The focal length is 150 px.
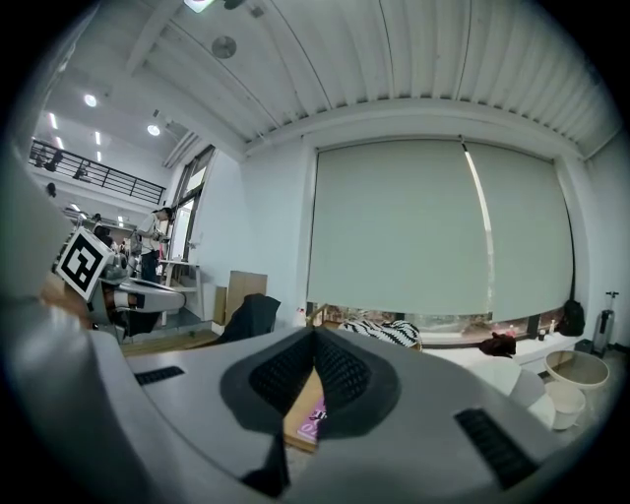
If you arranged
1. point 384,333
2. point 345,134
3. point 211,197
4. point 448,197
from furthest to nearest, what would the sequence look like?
point 211,197
point 345,134
point 448,197
point 384,333

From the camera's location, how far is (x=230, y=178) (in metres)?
2.004

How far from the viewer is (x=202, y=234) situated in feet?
6.961

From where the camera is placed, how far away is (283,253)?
1406 mm

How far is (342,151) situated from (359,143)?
225 millimetres

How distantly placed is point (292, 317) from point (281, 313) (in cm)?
13.6

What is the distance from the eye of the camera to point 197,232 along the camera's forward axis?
7.275 feet

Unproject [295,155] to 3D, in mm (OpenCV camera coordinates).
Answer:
(-259, -1164, 1541)

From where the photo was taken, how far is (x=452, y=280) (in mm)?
979

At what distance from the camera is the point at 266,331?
0.877 meters

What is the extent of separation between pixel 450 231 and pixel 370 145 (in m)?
1.228

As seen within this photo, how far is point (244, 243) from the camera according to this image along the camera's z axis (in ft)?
5.392

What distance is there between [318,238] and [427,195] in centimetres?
113.6

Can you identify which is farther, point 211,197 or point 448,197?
point 211,197

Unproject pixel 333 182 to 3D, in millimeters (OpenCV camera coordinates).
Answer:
(166, -777, 1513)

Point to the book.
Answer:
(315, 418)

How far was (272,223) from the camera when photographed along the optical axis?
1.514 metres
